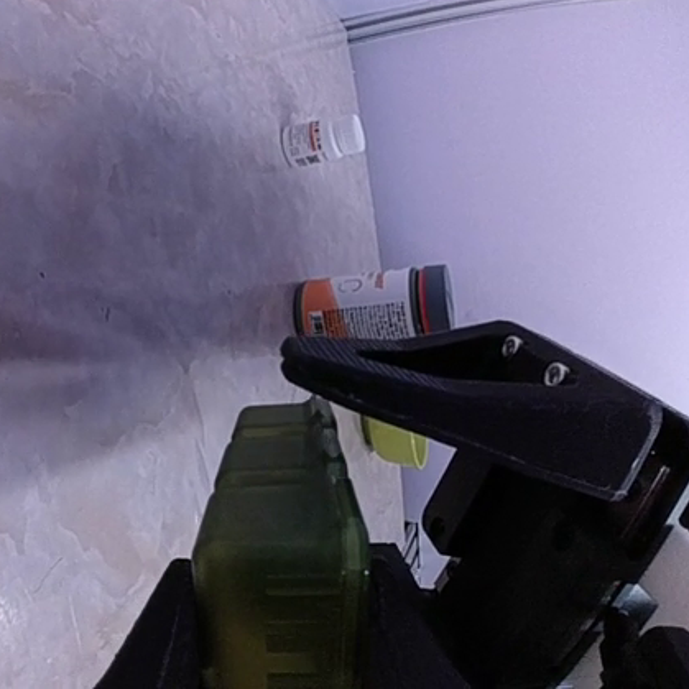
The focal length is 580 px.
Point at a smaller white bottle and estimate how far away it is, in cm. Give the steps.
Location: (313, 142)
Endpoints: (283, 149), (361, 130)
Apparent span = √((361 - 283)² + (149 - 130)²) = 80 px
Real span ≈ 6.1 cm
Distance = focal length · real span / apparent span = 580 · 6.1 / 80 = 44.2 cm
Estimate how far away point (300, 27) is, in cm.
54.1
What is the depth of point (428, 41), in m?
0.790
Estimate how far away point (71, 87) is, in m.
0.212
